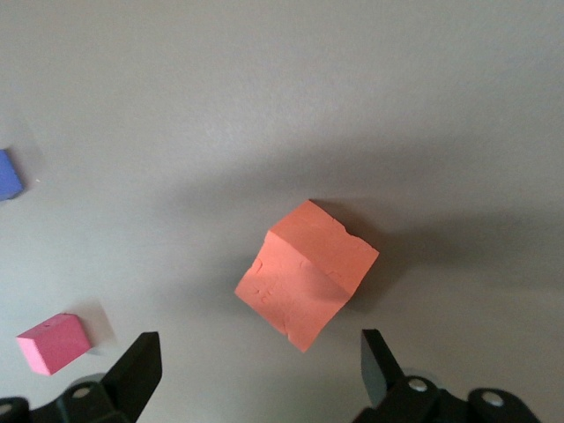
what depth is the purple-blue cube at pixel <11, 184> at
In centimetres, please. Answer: Around 36.3 centimetres
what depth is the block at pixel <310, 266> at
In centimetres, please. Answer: Around 18.4 centimetres
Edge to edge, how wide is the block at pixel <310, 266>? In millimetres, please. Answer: Around 55 millimetres
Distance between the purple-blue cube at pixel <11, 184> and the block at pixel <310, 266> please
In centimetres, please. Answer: Around 36.1 centimetres
